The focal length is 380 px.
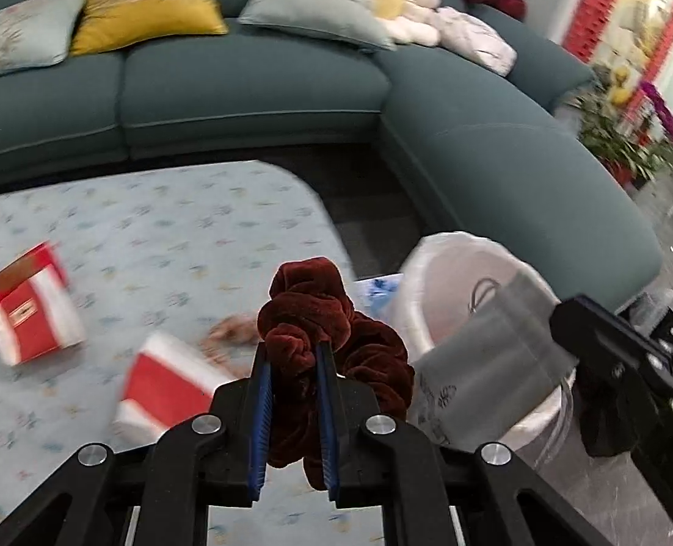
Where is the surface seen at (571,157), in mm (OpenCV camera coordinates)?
(672, -309, 875)

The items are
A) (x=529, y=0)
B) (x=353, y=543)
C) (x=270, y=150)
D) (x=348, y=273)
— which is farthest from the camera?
(x=529, y=0)

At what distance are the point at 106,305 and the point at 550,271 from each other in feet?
2.277

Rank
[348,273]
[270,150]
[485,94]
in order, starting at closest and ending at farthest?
[348,273]
[485,94]
[270,150]

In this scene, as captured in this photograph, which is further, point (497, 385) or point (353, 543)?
point (353, 543)

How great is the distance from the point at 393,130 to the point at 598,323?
2.962 ft

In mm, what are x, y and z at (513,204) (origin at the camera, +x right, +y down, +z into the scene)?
(357, -131, 683)

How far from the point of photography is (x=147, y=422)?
23.0 centimetres

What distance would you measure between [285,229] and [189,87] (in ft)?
1.755

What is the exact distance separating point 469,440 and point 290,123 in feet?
2.882

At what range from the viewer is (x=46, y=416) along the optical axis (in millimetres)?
235

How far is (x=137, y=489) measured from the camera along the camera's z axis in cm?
6.2

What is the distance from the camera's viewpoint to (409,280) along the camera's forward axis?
0.380 metres

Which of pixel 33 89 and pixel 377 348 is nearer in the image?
pixel 377 348

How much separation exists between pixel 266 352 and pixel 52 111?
2.795 feet

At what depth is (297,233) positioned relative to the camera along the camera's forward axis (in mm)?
432

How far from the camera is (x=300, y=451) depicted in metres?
0.110

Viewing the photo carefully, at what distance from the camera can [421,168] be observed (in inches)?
33.39

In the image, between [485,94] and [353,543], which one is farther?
[485,94]

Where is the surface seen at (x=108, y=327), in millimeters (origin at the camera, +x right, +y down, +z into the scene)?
(-212, 54, 304)

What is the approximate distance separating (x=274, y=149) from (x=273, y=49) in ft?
1.370

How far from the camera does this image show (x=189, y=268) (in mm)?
367

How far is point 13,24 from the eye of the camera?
0.529 m
